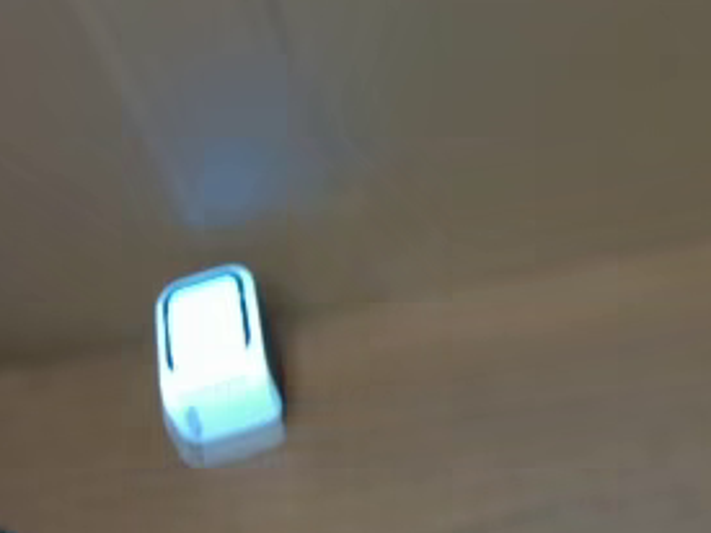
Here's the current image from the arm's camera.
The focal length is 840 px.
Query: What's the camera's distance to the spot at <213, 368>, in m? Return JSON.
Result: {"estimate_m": 0.695}
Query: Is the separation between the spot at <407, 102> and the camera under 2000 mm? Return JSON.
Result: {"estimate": true}
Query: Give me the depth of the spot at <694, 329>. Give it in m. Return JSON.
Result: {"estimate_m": 0.642}
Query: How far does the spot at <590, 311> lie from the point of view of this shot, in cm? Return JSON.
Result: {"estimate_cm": 69.7}
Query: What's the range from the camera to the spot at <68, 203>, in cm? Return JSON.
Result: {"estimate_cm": 78.2}
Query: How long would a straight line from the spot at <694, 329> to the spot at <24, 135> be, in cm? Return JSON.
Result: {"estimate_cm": 57.9}
